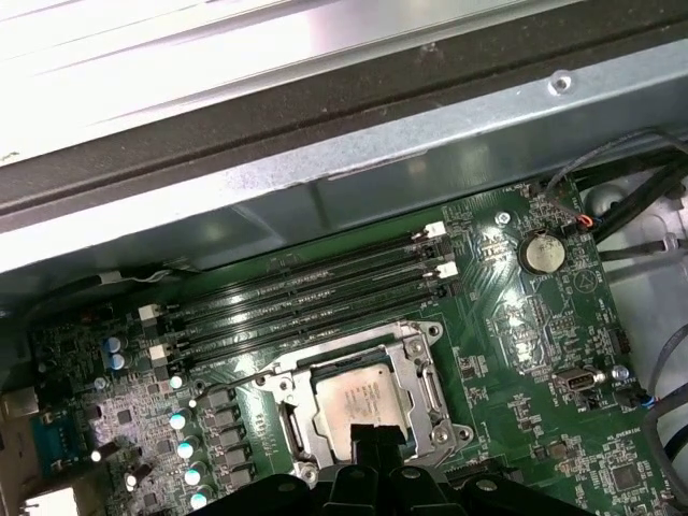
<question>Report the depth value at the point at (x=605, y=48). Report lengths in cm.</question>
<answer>7.8</answer>
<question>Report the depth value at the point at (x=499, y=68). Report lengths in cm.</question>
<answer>7.7</answer>
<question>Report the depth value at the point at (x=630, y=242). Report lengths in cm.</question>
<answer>24.1</answer>
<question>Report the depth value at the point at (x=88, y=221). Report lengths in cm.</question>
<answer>7.7</answer>
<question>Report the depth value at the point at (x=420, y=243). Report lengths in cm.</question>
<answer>22.4</answer>
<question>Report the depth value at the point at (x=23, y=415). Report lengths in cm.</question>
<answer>19.8</answer>
